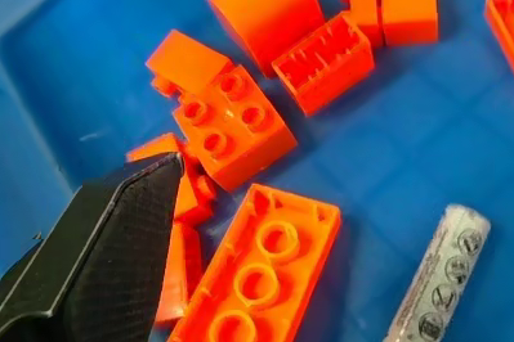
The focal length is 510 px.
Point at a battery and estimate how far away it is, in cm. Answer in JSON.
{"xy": [419, 325], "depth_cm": 13.7}
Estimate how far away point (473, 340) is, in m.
0.14
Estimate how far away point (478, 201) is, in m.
0.16
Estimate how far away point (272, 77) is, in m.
0.20
